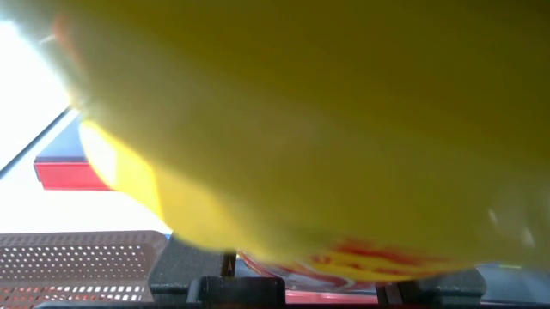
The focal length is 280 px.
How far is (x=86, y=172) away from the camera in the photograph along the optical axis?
0.37 m
